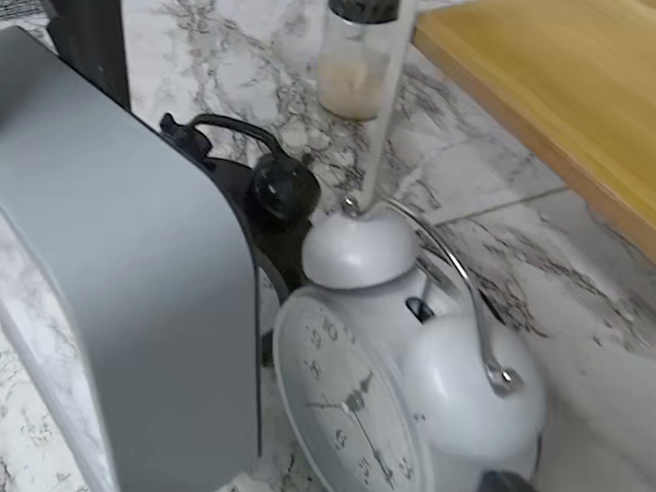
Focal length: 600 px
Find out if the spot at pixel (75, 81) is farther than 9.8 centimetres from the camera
yes
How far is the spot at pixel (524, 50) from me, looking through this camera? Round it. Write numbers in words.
thirty-one centimetres
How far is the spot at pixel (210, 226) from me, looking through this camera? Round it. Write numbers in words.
thirteen centimetres
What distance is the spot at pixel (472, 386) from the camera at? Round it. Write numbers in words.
twenty-three centimetres
